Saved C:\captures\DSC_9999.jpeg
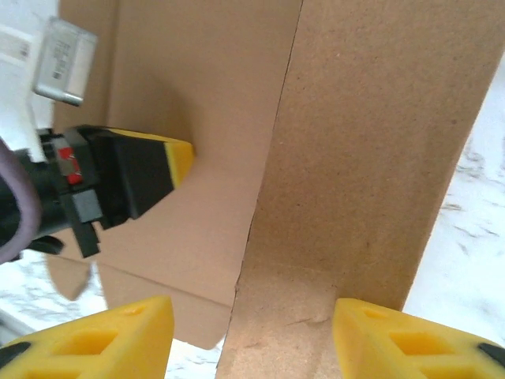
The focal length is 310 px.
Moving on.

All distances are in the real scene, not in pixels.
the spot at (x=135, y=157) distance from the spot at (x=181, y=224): 3.5 inches.
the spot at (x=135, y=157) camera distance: 8.0 inches.
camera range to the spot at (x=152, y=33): 9.7 inches.
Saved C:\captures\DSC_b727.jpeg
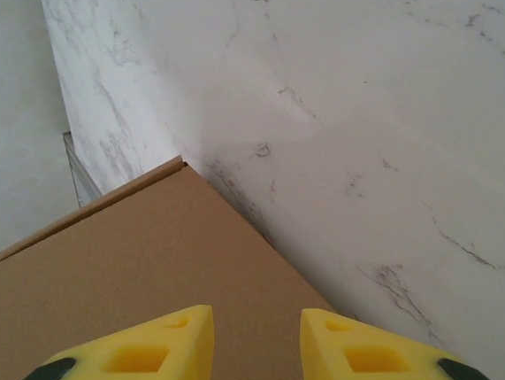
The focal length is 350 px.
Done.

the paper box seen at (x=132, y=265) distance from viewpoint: 6.7 inches.
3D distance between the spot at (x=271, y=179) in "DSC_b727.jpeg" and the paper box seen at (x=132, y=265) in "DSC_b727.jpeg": 3.2 inches.
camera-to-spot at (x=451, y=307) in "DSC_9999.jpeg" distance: 9.4 inches.
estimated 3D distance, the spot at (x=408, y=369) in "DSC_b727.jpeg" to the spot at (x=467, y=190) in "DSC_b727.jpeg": 2.7 inches.
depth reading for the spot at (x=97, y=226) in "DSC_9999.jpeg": 11.5 inches.
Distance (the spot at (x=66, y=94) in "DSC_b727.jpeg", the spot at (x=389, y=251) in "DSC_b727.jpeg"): 21.5 inches.
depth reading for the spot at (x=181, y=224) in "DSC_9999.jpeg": 10.8 inches.
